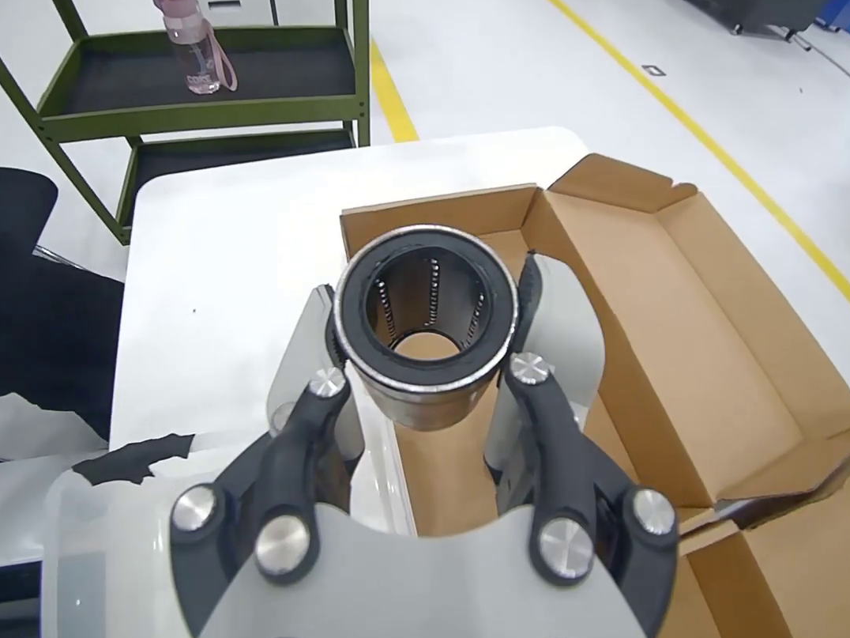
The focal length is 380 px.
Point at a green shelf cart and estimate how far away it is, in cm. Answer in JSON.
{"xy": [115, 84], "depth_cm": 80.3}
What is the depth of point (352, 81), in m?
0.916
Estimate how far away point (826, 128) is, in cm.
199.3
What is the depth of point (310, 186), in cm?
46.1
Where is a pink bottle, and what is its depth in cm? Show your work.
Position in the image: (203, 62)
Opposite edges: (174, 45), (212, 30)
Size in the image = sqrt((212 - 174)^2 + (45 - 30)^2) = 41 px
Physical size: about 8.5 cm
Depth = focal length * physical size / size in the image = 380 * 8.5 / 41 = 78.8 cm
